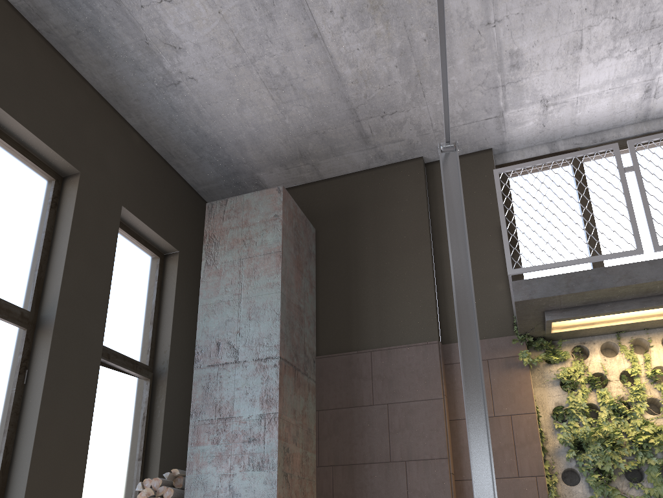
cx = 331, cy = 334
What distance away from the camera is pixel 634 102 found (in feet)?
16.7

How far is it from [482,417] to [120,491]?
13.0 feet

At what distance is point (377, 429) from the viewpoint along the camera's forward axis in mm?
4924

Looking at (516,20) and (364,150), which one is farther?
(364,150)

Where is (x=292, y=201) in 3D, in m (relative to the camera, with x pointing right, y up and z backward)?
(-0.36, 1.25, -5.35)

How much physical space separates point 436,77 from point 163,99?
2365 millimetres

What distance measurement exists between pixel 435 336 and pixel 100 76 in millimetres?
3584

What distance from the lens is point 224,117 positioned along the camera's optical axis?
5.17 m

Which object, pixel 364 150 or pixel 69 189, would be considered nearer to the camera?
pixel 69 189

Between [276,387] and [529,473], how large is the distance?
2115mm

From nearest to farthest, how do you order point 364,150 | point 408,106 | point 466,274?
point 466,274 < point 408,106 < point 364,150

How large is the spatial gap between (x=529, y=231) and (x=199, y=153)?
3.29m

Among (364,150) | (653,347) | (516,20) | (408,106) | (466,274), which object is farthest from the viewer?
(364,150)

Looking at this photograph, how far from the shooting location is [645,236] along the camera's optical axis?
16.3 feet

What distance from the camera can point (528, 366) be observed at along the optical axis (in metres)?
4.78

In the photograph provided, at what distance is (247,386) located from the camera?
4.59 meters

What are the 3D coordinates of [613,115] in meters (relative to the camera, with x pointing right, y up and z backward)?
(2.60, 2.01, -5.23)

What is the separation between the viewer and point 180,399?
542 cm

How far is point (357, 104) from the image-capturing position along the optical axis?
5.06 meters

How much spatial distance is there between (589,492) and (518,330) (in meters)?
1.37

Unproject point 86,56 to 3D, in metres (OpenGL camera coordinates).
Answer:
(-1.95, 2.21, -4.53)

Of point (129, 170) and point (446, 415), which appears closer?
point (446, 415)

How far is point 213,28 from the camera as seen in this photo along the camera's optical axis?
4.31m
